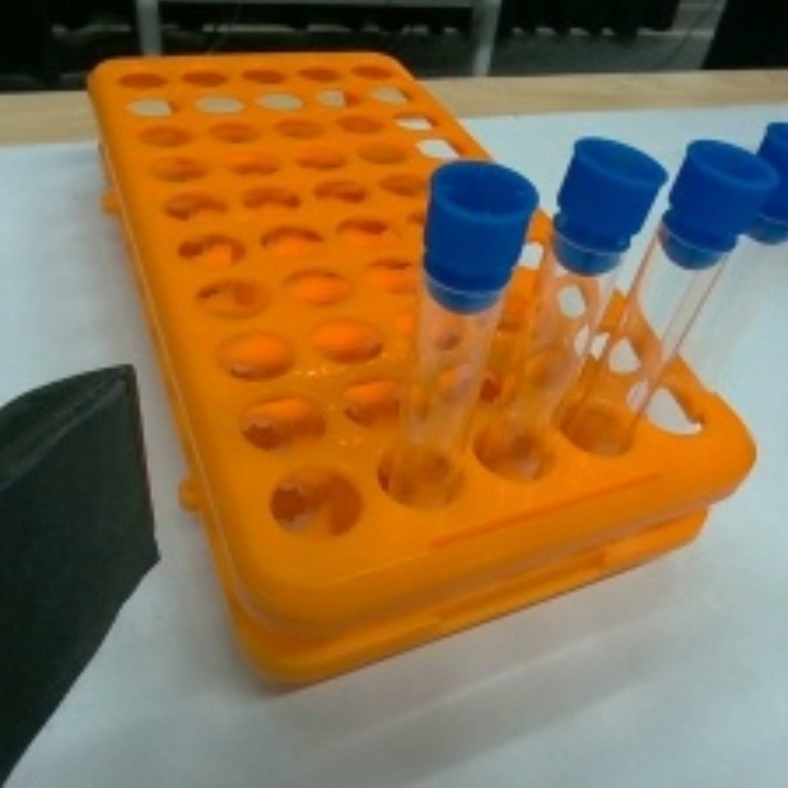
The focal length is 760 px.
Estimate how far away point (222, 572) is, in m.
0.157
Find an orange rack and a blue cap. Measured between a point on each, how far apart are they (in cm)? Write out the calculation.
Orange rack: at (274, 152), depth ≈ 25.1 cm
Blue cap: at (481, 201), depth ≈ 11.5 cm
Gap in the image plane ≈ 7.7 cm
Depth gap = 25.1 - 11.5 = 13.6 cm
Straight-line distance = √(gap in the image plane² + depth gap²) = √(7.7² + 13.6²) = 15.6 cm
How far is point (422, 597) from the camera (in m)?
0.150
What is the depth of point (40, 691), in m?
0.067
